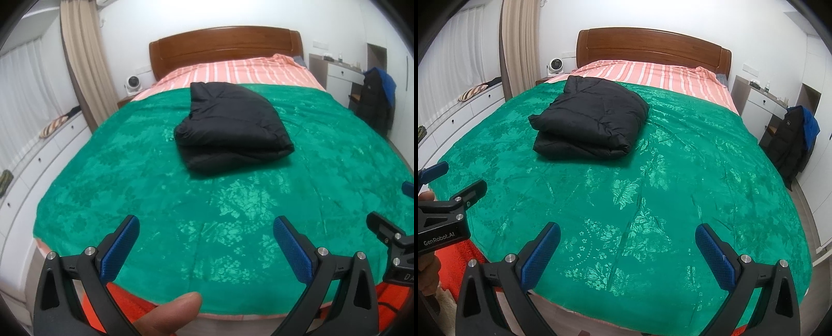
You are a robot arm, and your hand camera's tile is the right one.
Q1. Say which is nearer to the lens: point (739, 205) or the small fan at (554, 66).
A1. point (739, 205)

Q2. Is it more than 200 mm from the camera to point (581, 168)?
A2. yes

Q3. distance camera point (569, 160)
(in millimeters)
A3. 394 mm

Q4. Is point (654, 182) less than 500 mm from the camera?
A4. yes

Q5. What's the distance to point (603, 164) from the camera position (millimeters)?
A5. 388 mm

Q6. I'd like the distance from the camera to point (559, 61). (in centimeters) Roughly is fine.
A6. 165 cm

